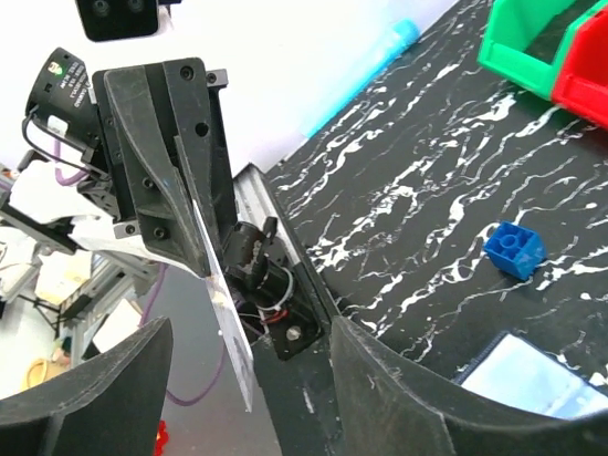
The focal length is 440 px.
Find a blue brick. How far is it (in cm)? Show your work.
Pixel: (515, 249)
Opposite edges: (494, 231), (537, 267)
Span in pixels = √((537 - 494)² + (267 - 231)²) = 56 px
Physical span ≈ 4.9 cm
Distance = focal length · physical span / span in pixels = 440 · 4.9 / 56 = 38.5 cm
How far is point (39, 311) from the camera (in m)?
2.909
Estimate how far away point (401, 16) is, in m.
0.683
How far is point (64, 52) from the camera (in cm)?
29.9
